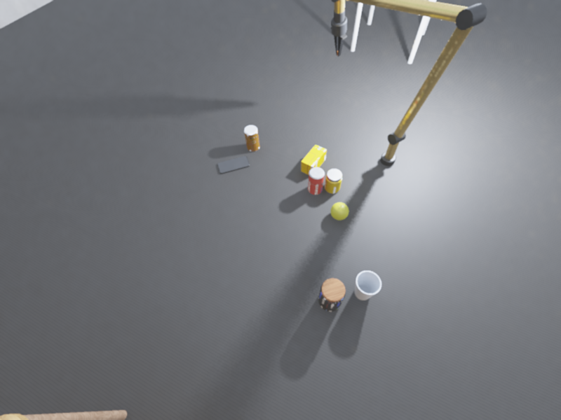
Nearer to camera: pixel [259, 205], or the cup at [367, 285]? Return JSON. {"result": "cup at [367, 285]"}
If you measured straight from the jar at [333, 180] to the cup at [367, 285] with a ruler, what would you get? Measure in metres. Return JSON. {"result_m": 0.45}
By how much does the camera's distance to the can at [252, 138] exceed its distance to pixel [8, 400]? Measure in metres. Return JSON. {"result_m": 0.48}
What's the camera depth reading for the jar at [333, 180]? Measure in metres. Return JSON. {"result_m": 1.29}
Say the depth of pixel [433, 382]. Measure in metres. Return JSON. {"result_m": 0.95}
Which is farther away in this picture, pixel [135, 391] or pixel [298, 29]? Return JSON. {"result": "pixel [298, 29]"}
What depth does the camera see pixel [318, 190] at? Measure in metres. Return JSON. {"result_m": 1.33}
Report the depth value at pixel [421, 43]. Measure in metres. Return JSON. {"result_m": 2.01}
